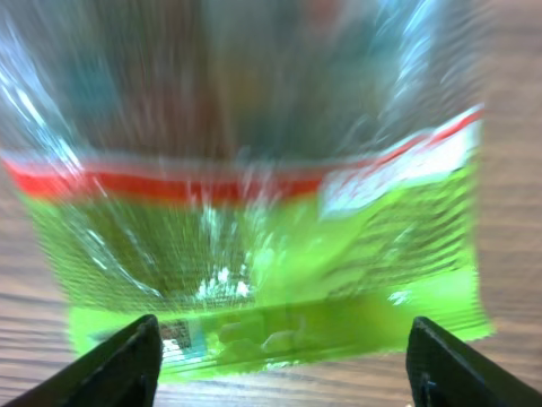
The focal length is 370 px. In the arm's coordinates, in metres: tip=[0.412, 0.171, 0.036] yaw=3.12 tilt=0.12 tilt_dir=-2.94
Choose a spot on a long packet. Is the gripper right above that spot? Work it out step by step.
Long packet: pixel (238, 135)
Going straight down, the gripper lands at: (270, 259)
Gap right in the image ≈ -0.009 m
Gap up in the image ≈ 0.044 m
Image right, in the arm's axes = (cos(yaw), sin(yaw)) = (cos(3.12), sin(3.12)) = (-1.000, 0.022)
Image up, in the arm's axes = (-sin(yaw), cos(yaw)) = (-0.022, -1.000)
Move = gap right * image right + gap up * image up = -0.009 * (-1.000, 0.022) + 0.044 * (-0.022, -1.000) = (0.008, -0.044) m
Goal = tip + move = (0.412, 0.171) + (0.008, -0.044) = (0.420, 0.127) m
Distance to move = sqrt(0.008^2 + (-0.044)^2) = 0.045 m
Lined up (within 0.02 m)? 0.045 >= 0.02, so no
